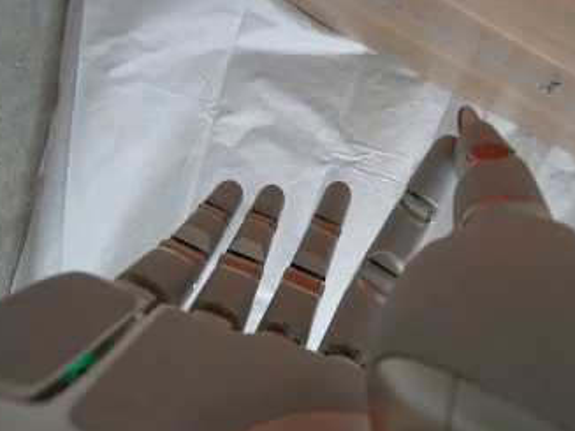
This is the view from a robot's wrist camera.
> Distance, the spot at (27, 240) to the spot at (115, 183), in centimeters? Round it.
Taking depth into account, the spot at (27, 240) and the spot at (115, 183) are 21 cm apart.
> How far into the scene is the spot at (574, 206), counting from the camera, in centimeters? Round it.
The distance between the lens and the spot at (574, 206) is 75 cm.
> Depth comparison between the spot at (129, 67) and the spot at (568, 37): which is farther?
Of the spot at (129, 67) and the spot at (568, 37), the more remote from the camera is the spot at (129, 67).
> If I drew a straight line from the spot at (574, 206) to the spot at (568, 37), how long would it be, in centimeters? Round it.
Between the spot at (574, 206) and the spot at (568, 37), the distance is 59 cm.
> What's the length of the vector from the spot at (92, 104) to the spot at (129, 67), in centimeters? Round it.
The spot at (129, 67) lies at a distance from the spot at (92, 104) of about 8 cm.
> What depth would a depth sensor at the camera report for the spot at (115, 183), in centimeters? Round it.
Looking through the camera, the spot at (115, 183) is about 73 cm away.
